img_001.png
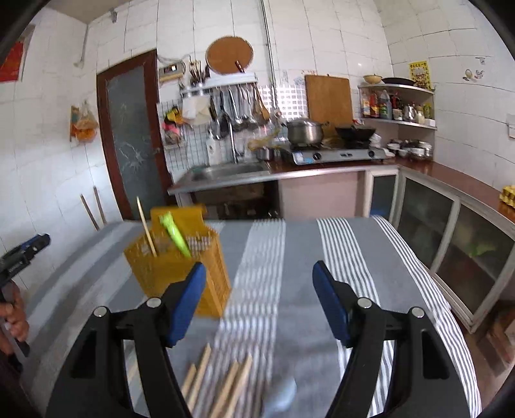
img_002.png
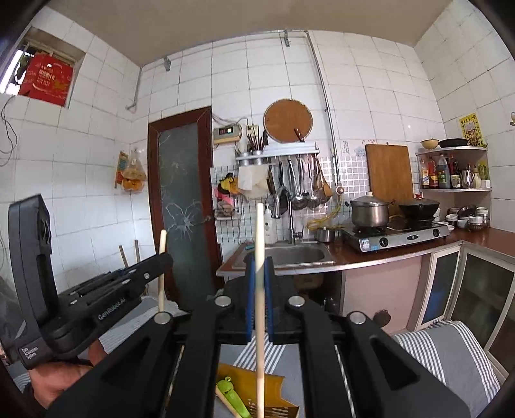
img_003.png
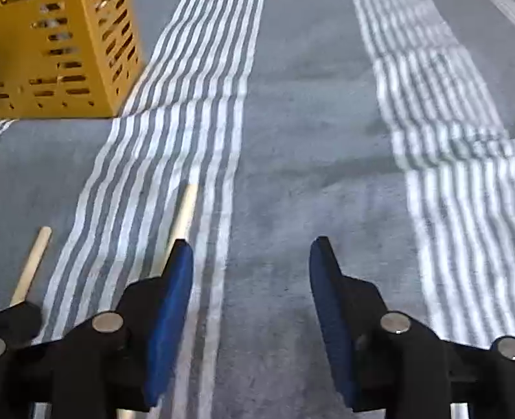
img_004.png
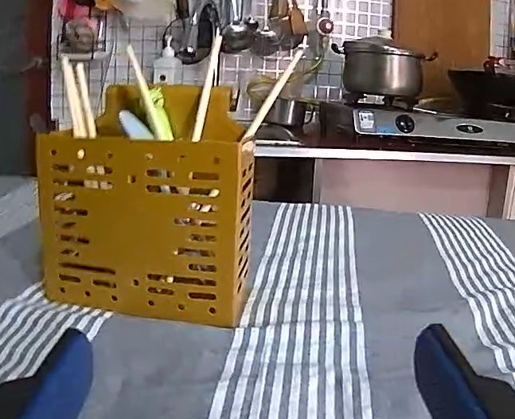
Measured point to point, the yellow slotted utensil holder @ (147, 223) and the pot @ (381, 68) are 115.7 centimetres apart.
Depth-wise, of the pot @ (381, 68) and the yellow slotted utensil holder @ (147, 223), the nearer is the yellow slotted utensil holder.
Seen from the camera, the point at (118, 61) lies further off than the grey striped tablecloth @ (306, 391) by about 132.3 centimetres.
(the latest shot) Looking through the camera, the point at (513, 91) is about 134.9 centimetres away.
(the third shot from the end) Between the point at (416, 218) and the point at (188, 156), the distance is 175.6 centimetres.
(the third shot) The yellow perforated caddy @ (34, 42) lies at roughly 21.3 centimetres from the camera.
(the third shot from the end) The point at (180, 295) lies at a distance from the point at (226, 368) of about 175.0 centimetres.
